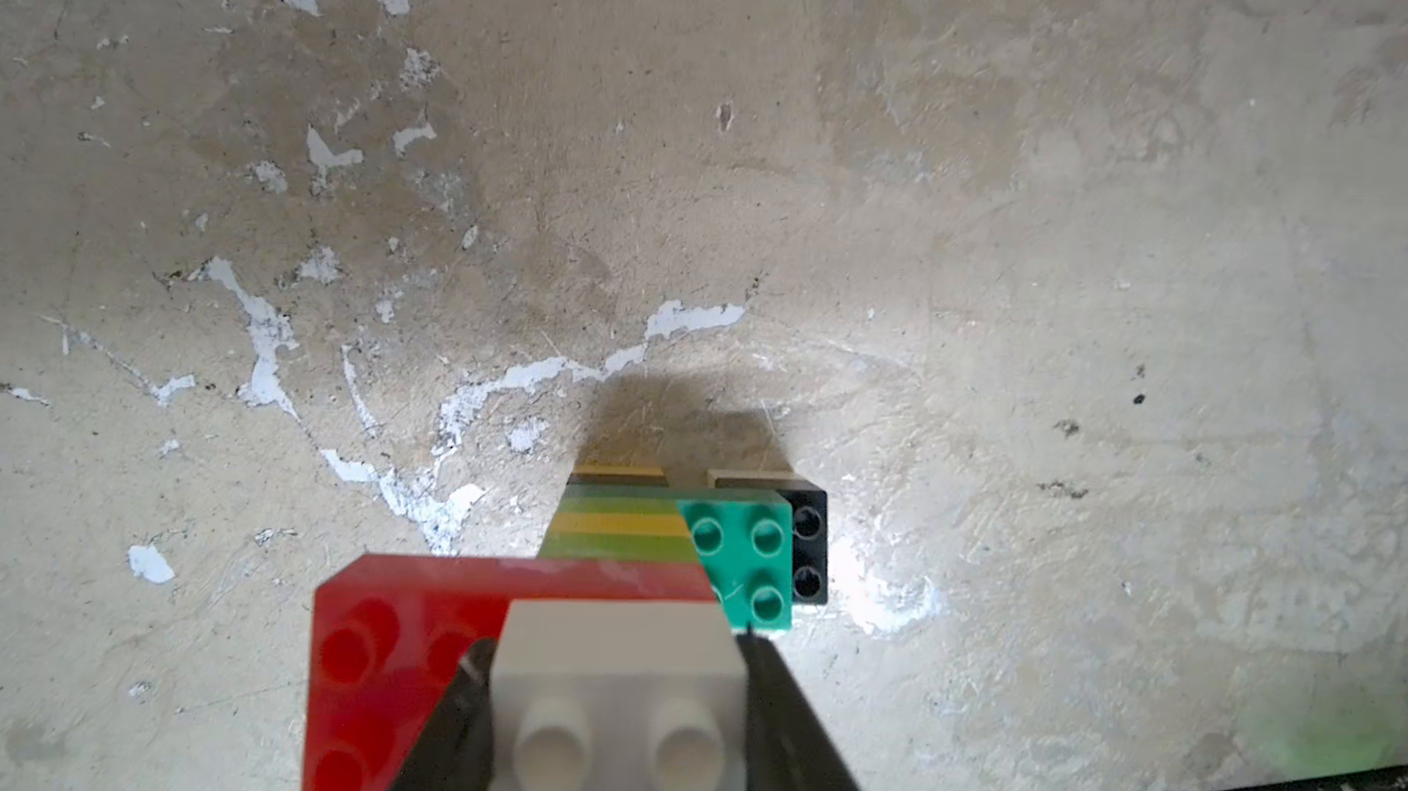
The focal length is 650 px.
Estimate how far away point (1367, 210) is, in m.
0.24
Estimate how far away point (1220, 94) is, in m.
0.24
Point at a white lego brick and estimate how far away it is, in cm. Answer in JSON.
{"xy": [617, 679], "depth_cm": 7.5}
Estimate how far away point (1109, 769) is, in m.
0.24
